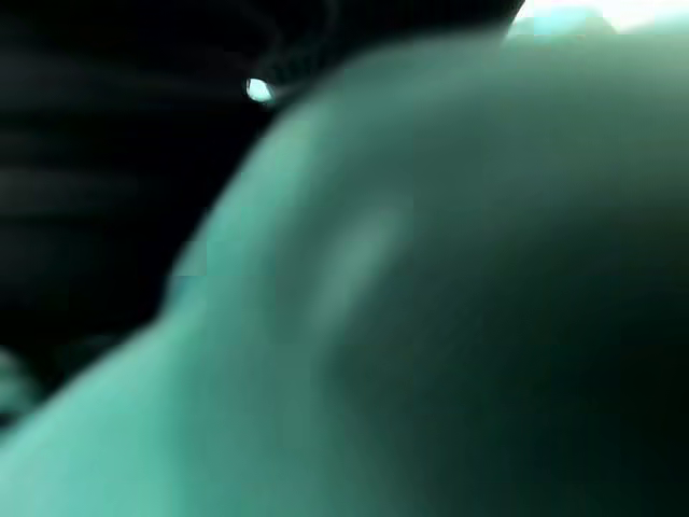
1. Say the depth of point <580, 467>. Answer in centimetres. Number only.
2.8
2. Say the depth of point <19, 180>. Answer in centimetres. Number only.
5.9
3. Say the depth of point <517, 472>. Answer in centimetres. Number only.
3.0
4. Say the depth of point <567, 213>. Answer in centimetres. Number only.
3.3
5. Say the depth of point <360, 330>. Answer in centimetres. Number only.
3.9
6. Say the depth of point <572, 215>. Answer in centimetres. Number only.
3.3
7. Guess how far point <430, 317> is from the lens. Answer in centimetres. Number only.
3.6
